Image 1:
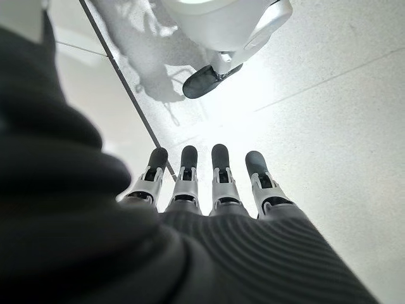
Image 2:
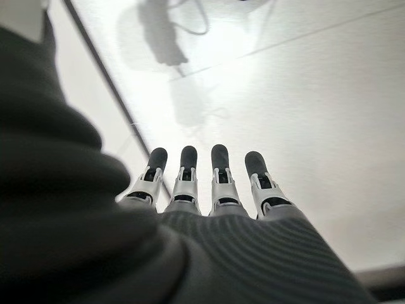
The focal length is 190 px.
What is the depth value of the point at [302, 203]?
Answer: 29.5 in.
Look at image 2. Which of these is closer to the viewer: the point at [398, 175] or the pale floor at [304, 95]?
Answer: The pale floor at [304, 95].
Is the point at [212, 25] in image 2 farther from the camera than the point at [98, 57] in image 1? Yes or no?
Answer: Yes.
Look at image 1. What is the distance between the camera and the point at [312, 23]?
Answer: 19.5 in.
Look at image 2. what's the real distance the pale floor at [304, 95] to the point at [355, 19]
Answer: 8.1 in.
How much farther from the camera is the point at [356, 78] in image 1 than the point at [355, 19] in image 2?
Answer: 2.8 in.
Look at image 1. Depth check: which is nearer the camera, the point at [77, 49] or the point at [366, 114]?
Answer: The point at [77, 49].
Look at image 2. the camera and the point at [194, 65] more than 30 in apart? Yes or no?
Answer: No.
